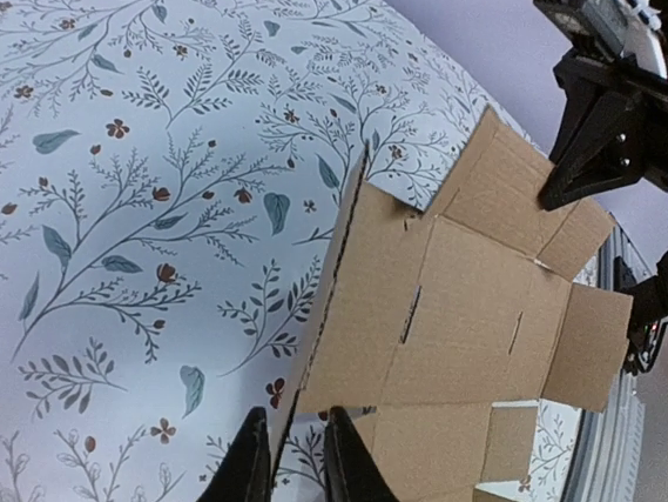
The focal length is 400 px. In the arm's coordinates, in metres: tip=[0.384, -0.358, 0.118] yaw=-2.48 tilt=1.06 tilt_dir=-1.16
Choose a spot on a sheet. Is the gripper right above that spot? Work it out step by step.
Sheet: pixel (453, 319)
Going straight down, the gripper lands at: (206, 434)
Error right in the image ≈ 0.111 m
Error up in the image ≈ 0.056 m
Image right, in the arm's axes = (cos(yaw), sin(yaw)) = (cos(-2.48), sin(-2.48)) = (-0.789, -0.614)
Image up, in the arm's axes = (-sin(yaw), cos(yaw)) = (0.614, -0.789)
Move = error right × image right + error up × image up = 0.111 × (-0.789, -0.614) + 0.056 × (0.614, -0.789) = (-0.053, -0.112) m
Target = tip + move = (0.384, -0.358) + (-0.053, -0.112) = (0.331, -0.470) m
Length of the move = √((-0.053)² + (-0.112)²) = 0.124 m
Lined up (within 0.02 m)? 0.124 ≥ 0.02, so no
